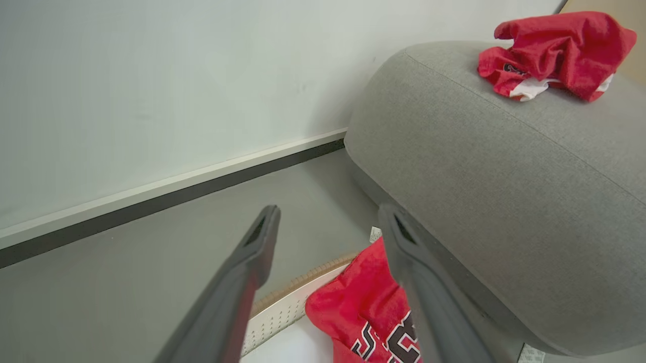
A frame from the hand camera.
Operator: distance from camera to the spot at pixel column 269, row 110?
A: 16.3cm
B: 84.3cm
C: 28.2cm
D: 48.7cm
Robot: D: 48.7cm
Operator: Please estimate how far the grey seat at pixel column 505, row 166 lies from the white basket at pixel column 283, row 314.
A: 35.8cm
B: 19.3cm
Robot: A: 35.8cm
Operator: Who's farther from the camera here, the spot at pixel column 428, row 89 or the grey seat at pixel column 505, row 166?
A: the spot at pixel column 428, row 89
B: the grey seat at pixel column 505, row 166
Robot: A: the spot at pixel column 428, row 89
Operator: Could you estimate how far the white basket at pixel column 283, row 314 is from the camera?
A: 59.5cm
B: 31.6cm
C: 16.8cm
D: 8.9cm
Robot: B: 31.6cm
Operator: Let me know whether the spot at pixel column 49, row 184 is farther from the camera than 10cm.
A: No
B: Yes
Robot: B: Yes
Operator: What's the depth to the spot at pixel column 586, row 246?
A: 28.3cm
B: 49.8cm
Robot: A: 28.3cm
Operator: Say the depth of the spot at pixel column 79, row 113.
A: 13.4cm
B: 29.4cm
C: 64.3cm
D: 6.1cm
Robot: B: 29.4cm
